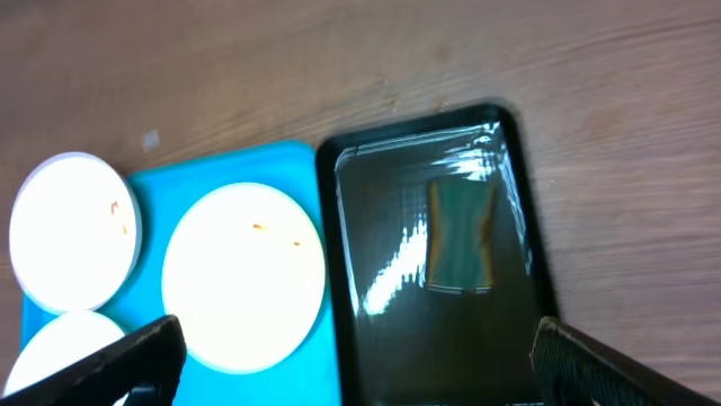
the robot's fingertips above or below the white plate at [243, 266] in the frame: below
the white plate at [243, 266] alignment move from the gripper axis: 12.4 cm left, 15.5 cm down
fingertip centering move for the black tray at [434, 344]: 6.9 cm right, 18.5 cm down
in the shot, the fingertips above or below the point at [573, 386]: above
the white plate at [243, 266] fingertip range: 32.3 cm
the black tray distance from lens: 33.2 cm
